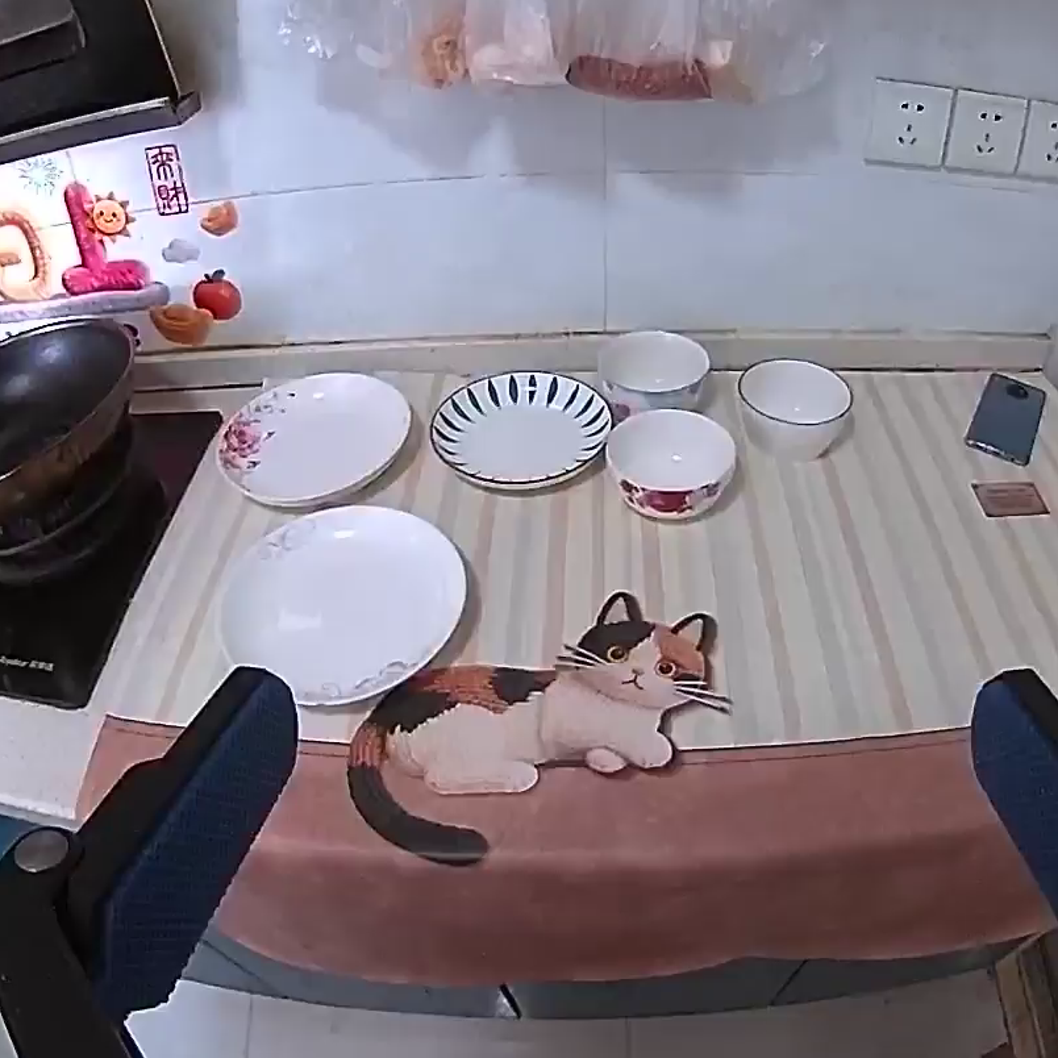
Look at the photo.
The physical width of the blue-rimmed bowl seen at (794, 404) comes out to 11.4 cm.
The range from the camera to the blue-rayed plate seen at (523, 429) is 82.6 cm.
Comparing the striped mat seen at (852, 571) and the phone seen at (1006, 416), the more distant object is the phone.
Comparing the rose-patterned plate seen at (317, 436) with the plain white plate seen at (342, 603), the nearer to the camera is the plain white plate.
